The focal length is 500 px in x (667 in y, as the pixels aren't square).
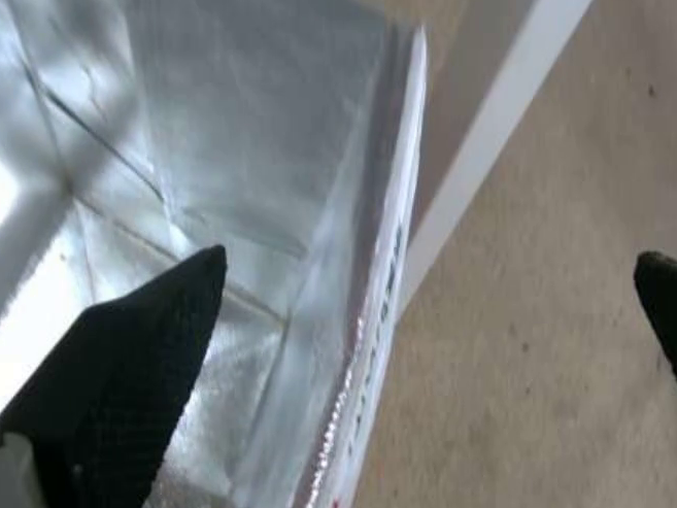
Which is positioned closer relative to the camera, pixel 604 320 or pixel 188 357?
pixel 188 357

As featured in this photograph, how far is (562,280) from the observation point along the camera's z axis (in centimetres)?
47.7

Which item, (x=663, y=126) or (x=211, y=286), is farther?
(x=663, y=126)

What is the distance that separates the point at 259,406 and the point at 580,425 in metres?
0.28

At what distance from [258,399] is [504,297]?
23.3 centimetres

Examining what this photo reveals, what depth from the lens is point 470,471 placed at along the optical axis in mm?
399

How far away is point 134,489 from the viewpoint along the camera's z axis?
0.269ft

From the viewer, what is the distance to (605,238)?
506 millimetres

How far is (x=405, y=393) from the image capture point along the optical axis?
411mm

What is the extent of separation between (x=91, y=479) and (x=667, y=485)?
50.6cm

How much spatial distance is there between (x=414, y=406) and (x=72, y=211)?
29.5 centimetres

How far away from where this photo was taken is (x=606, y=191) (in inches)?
20.82

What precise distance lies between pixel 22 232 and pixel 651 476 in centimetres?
54.3

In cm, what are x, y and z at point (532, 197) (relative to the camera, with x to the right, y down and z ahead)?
(20.2, -4.4, 50.4)

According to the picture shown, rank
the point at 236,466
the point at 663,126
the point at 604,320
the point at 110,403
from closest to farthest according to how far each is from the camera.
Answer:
the point at 110,403 < the point at 236,466 < the point at 604,320 < the point at 663,126

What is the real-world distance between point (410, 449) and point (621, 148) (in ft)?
1.25

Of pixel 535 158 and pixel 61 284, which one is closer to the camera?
pixel 61 284

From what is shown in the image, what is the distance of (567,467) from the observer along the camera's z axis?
0.41m

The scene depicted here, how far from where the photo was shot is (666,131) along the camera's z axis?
584 millimetres

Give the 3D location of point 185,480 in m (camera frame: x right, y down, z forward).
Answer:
(-0.107, 0.120, 0.364)

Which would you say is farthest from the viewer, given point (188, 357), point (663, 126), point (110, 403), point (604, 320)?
point (663, 126)

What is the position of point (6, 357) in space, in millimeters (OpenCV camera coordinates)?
(-229, 54, 367)

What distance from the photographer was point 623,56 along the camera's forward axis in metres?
0.61
